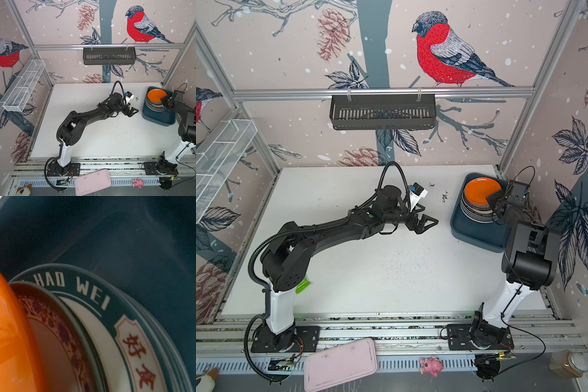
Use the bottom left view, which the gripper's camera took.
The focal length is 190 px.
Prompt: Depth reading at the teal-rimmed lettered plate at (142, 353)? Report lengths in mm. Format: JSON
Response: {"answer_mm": 110}

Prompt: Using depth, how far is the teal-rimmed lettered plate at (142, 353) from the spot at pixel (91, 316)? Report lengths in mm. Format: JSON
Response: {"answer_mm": 39}

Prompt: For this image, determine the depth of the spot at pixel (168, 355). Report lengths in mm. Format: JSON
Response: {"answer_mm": 111}

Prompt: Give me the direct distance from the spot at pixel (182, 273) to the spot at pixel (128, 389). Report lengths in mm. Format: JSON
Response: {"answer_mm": 83}

